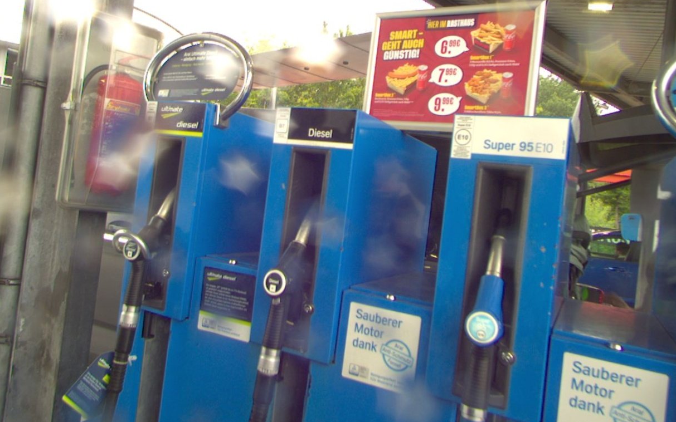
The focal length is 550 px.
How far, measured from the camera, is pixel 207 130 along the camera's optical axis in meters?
1.36

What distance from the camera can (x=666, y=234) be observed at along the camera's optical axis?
128 cm

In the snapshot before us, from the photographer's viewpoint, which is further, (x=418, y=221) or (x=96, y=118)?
(x=96, y=118)

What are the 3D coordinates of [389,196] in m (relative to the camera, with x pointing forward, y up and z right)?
(1.34, 0.04, 0.12)

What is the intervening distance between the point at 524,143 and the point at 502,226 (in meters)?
0.76

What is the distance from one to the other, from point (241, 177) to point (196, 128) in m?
0.17

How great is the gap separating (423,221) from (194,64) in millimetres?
788

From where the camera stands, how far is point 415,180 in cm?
146

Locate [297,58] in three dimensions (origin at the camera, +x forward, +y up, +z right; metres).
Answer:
(13.57, 3.69, -1.04)

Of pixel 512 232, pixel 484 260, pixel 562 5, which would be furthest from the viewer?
pixel 484 260

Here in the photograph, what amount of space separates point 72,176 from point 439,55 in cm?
123

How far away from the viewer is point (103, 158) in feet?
5.47

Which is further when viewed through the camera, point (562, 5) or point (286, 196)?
point (286, 196)

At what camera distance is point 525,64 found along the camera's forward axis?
4.10 ft

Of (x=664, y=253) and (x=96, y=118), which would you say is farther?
(x=96, y=118)

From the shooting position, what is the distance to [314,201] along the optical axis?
6.12ft

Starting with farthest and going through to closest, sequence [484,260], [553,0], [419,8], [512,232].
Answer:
[484,260] → [512,232] → [419,8] → [553,0]

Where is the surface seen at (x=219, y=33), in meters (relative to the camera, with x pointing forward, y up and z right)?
(1.36, 0.44, -0.30)

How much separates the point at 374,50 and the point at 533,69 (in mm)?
363

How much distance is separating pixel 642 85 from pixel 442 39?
15.3 meters

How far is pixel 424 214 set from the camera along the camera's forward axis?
166 cm

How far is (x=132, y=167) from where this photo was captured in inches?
72.3

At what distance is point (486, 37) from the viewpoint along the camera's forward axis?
1.25 metres
